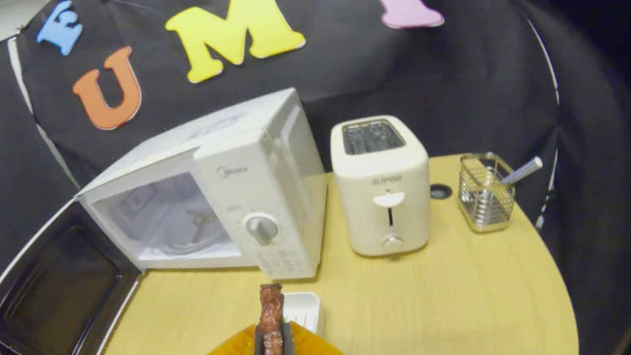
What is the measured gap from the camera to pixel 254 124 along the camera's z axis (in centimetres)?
29.3

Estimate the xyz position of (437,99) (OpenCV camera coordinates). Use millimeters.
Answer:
(328, -243, 613)

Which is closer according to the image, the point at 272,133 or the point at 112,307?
the point at 272,133

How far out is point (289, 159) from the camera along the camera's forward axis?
341mm

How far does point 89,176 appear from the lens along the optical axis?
31.16 inches

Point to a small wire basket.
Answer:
[485, 194]

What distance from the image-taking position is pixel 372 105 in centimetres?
65.2

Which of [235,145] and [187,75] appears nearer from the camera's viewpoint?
[235,145]

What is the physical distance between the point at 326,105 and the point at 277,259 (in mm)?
481

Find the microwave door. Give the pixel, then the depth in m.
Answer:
(60, 300), 0.246 m

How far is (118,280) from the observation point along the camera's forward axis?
1.321ft

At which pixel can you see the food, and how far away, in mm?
(272, 328), 111 mm

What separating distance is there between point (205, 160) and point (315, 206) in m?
0.214

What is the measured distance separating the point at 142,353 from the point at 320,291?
13.69 inches

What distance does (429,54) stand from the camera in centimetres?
54.6

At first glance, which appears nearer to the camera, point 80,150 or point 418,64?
point 418,64

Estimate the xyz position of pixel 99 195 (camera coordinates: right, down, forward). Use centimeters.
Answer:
(-37.4, 1.8, 34.6)

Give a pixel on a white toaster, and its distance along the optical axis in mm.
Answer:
(381, 186), 304 mm

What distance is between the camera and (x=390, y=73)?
0.599 metres

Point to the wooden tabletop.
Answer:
(454, 308)

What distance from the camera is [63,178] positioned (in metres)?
0.711

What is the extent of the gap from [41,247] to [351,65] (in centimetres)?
79.2

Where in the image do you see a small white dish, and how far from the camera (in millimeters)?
[302,308], 304 millimeters
